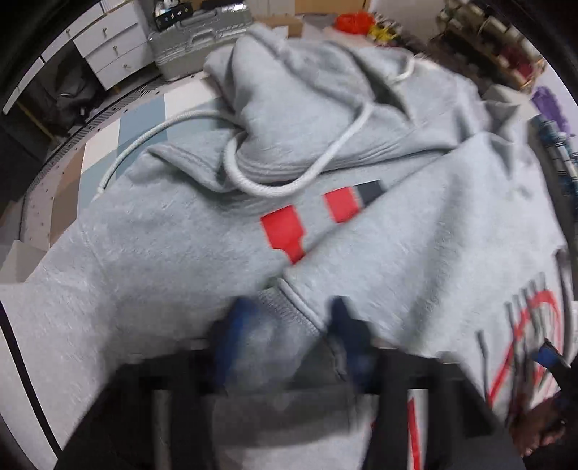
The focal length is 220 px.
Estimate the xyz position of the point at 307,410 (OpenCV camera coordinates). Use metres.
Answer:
(0.009, 0.077, 0.083)

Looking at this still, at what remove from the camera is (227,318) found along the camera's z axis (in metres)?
0.095

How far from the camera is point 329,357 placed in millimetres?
90

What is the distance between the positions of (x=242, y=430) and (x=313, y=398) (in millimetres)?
40

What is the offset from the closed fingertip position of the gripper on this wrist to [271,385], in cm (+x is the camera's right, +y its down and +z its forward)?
(-0.7, 2.9, -4.3)

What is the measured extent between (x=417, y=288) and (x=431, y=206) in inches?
1.98

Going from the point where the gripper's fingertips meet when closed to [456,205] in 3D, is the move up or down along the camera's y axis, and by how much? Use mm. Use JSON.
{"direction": "up", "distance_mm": 60}

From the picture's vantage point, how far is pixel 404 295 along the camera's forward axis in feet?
0.336

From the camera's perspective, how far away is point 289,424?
81 millimetres

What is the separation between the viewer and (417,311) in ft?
0.325

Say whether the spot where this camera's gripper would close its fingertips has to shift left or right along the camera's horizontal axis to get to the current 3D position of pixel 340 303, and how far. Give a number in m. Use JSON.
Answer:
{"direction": "right", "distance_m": 0.024}

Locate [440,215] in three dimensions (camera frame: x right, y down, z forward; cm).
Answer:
(9.3, -1.9, 11.0)

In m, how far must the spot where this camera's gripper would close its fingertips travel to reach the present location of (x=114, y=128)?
0.230

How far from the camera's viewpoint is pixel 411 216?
11.0 centimetres

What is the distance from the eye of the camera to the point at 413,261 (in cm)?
10.6

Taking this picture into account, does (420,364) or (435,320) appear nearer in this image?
(420,364)

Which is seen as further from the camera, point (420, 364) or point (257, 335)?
point (257, 335)

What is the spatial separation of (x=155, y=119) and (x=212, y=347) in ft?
0.615

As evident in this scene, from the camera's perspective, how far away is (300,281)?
0.317 feet

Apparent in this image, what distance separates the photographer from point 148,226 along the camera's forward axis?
0.359 feet

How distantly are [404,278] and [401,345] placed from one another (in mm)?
35

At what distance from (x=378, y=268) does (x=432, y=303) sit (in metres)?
0.038

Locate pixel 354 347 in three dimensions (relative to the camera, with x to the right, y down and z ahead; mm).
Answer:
(26, 38, 76)
